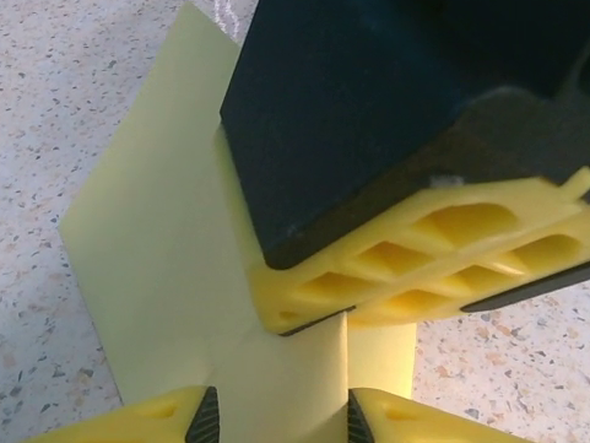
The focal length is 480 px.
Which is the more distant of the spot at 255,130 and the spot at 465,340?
the spot at 465,340
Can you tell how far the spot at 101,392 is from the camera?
5.4 in
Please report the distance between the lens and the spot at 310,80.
2.4 in
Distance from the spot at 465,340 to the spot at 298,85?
4.6 in
